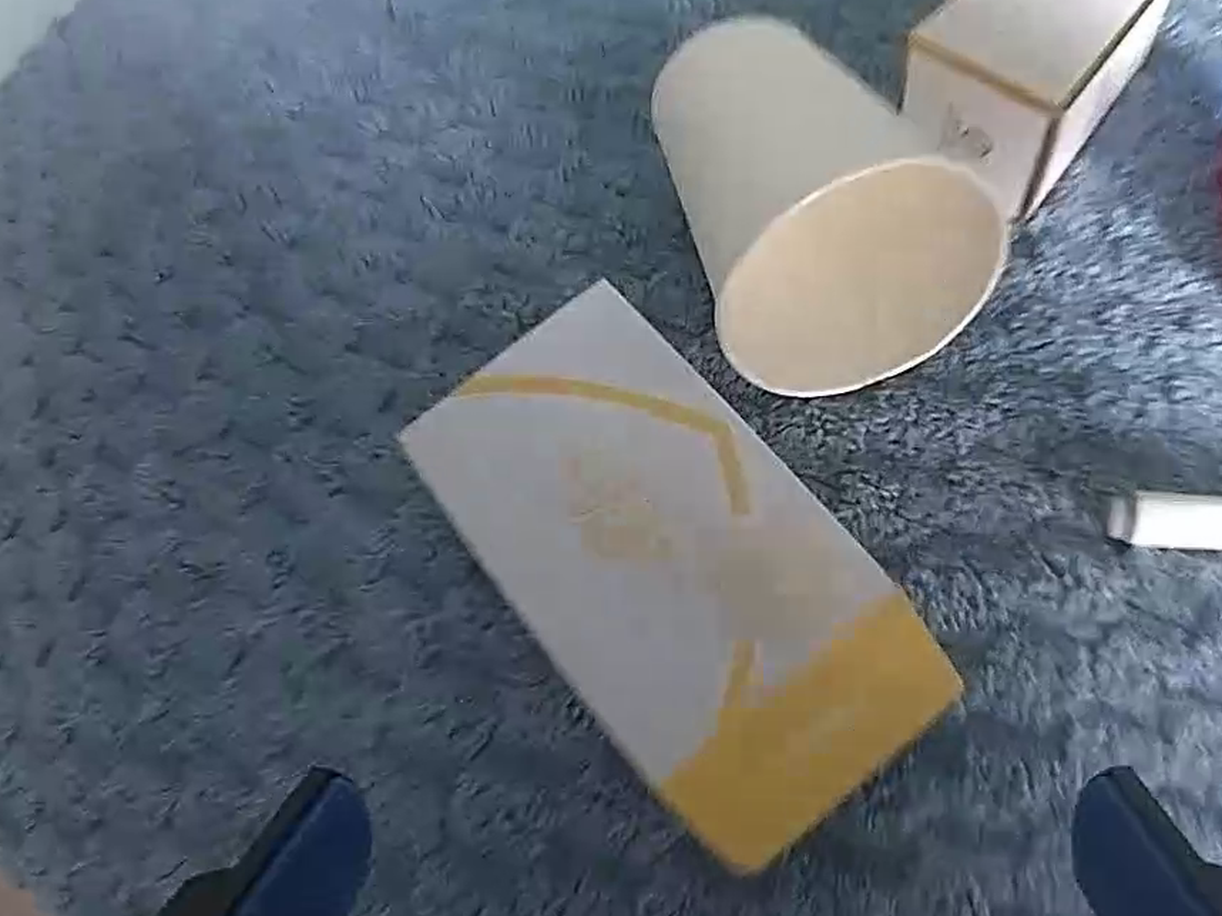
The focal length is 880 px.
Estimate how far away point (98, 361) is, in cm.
23.1
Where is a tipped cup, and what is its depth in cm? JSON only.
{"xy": [832, 217], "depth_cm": 16.5}
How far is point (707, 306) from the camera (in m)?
0.219
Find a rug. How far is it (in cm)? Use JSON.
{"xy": [148, 373], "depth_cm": 22.7}
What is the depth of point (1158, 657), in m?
0.182
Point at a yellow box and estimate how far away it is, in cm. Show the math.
Location: (682, 580)
Edges: (557, 670), (797, 479)
Apparent span = sqrt((797 - 557)**2 + (670 - 479)**2) = 307 px
Physical span ~ 5.8 cm
Depth = focal length * physical span / apparent span = 880 * 5.8 / 307 = 16.6 cm
